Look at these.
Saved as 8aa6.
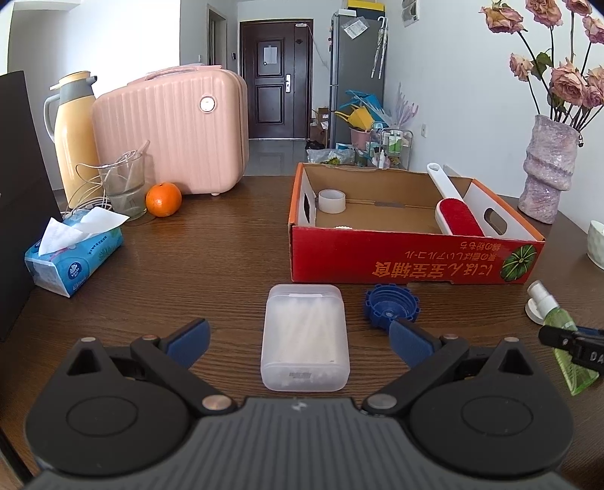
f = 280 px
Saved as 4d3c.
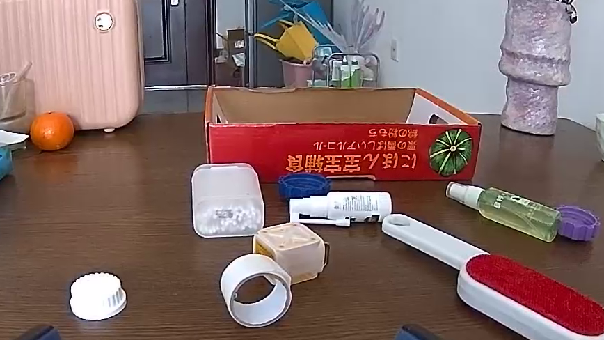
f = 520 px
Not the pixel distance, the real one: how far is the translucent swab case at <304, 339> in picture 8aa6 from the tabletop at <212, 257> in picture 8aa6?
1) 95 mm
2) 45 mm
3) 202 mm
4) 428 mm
3)
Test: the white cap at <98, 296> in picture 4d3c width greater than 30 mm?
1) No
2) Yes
2)
